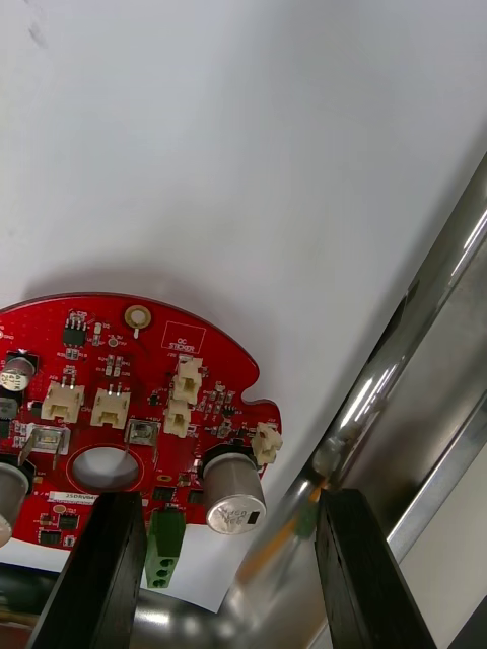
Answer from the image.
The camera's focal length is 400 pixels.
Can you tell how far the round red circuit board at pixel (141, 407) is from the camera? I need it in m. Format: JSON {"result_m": 0.103}
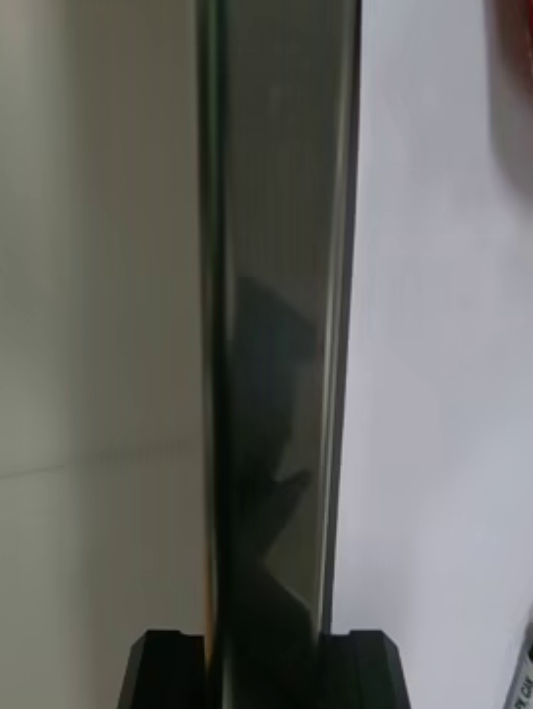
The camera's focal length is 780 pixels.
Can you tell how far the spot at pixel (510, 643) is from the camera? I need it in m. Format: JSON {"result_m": 0.193}
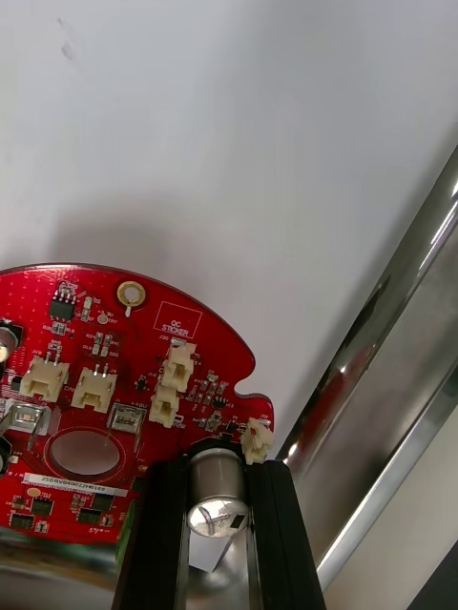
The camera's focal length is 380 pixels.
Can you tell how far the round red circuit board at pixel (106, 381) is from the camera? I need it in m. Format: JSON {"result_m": 0.089}
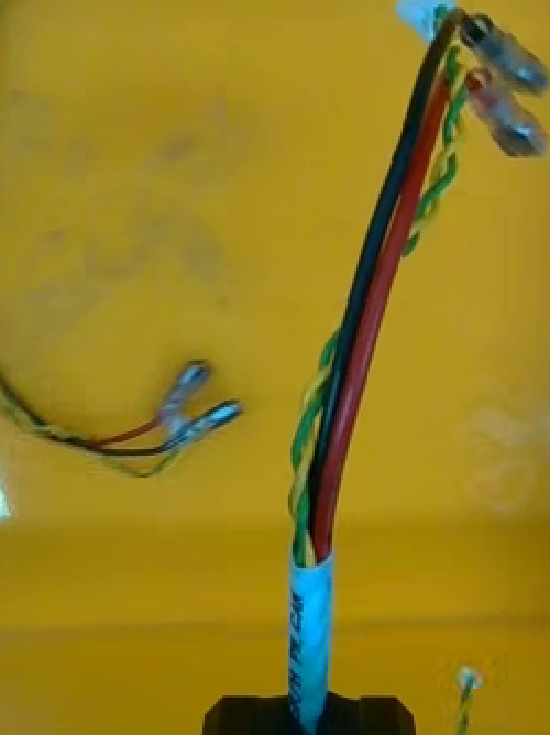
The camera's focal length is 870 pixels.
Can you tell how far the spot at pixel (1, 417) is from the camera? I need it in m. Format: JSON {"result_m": 0.248}
